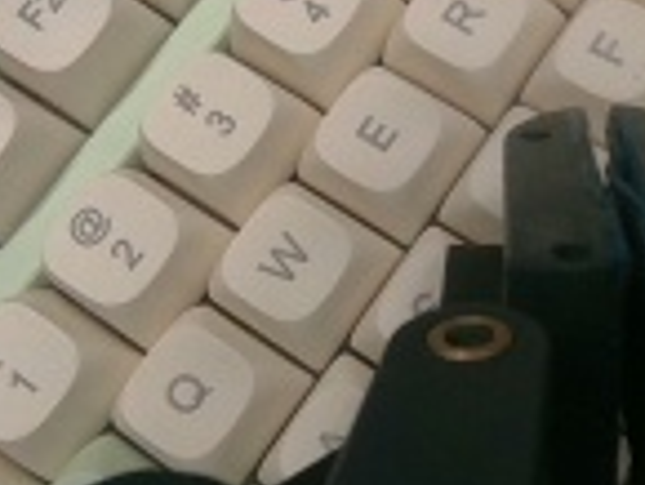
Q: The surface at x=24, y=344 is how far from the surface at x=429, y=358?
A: 6.3 centimetres
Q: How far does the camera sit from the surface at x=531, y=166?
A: 9.6 centimetres
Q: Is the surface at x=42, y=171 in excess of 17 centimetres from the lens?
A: nope
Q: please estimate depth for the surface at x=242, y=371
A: 11.6 centimetres
